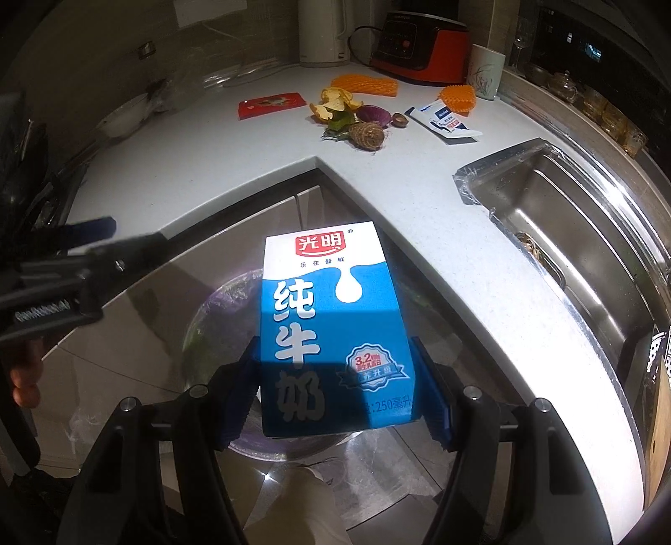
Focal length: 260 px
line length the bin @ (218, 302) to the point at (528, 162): 0.594 m
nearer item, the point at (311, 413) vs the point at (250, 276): the point at (311, 413)
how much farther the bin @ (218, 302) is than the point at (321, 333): 0.247 m
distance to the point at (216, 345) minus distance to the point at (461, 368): 0.131 m
